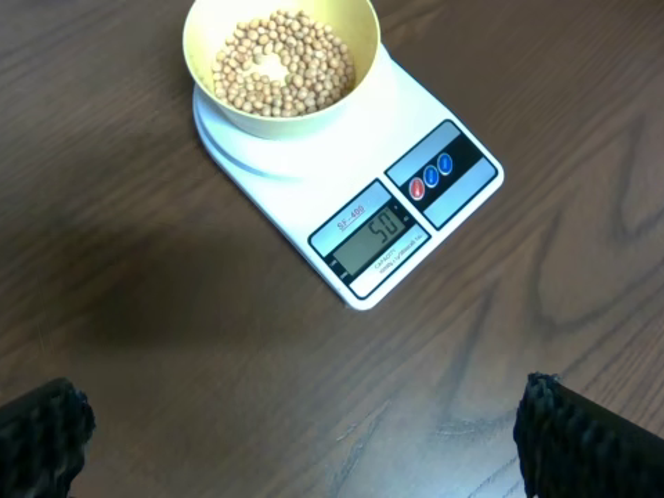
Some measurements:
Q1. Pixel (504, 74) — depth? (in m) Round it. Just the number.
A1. 0.38

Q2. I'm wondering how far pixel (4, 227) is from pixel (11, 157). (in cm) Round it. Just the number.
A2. 6

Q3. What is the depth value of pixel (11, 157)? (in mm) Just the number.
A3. 318

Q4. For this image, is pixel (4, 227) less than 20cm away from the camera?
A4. no

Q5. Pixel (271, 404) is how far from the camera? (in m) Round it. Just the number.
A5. 0.28

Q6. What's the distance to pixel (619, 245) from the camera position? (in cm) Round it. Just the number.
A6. 34

